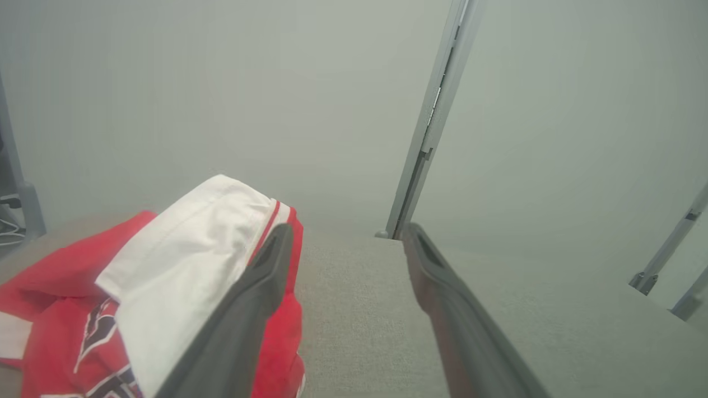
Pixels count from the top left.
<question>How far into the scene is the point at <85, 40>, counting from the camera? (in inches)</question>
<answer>About 20.6 in.</answer>
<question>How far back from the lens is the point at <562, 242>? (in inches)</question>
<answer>About 34.2 in.</answer>
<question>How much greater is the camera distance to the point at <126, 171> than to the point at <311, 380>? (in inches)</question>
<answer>About 16.7 in.</answer>
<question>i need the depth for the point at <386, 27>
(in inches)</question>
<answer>About 22.9 in.</answer>
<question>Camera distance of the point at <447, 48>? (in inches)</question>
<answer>About 24.1 in.</answer>
